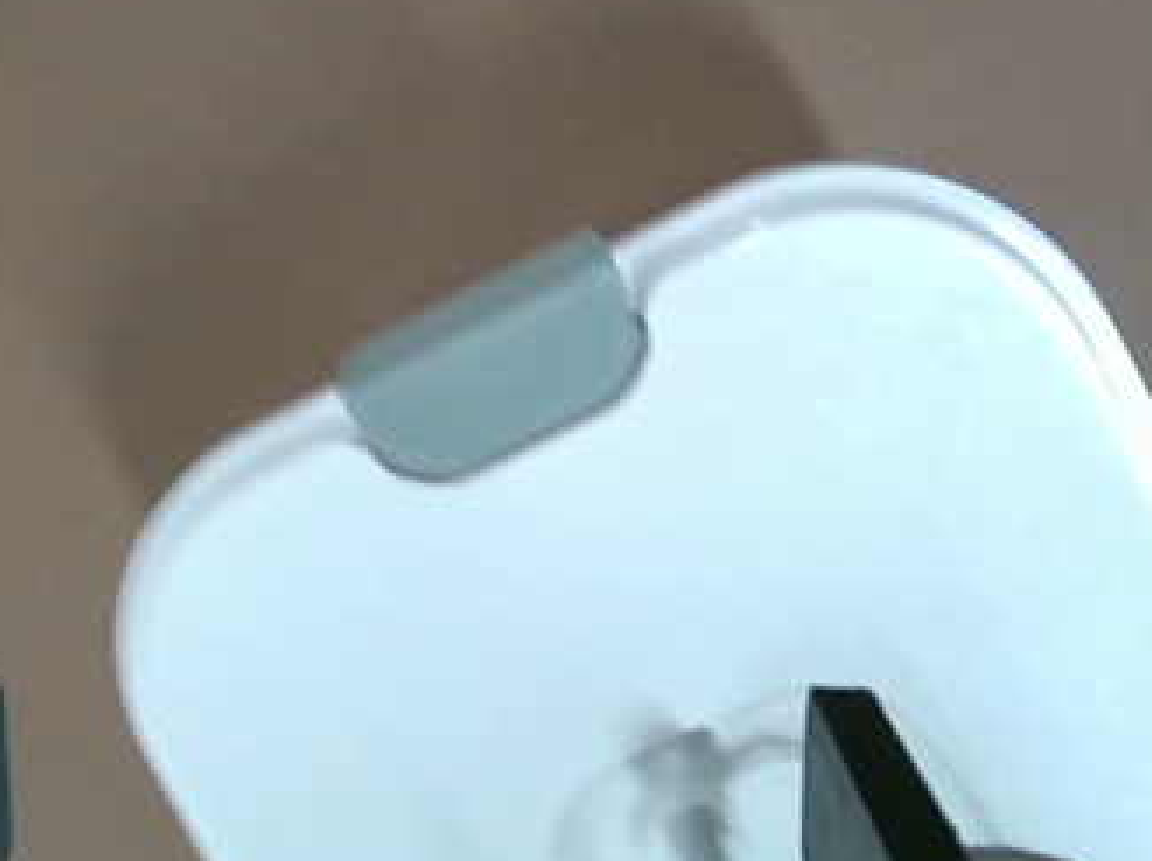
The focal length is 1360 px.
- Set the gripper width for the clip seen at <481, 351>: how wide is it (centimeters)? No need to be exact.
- Around 4 cm, I'd say.
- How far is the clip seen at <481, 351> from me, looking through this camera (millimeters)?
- Looks like 280 mm.
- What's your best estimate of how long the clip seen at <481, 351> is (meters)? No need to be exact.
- About 0.06 m, I think.
